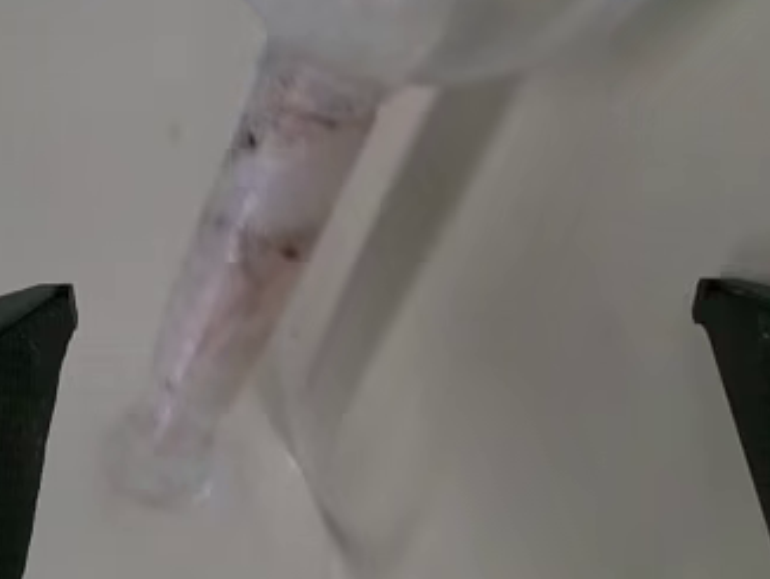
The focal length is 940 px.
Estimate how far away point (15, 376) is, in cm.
8.4
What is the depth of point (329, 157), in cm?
12.6
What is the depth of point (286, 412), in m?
0.181
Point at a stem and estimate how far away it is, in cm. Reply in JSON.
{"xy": [308, 119], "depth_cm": 12.5}
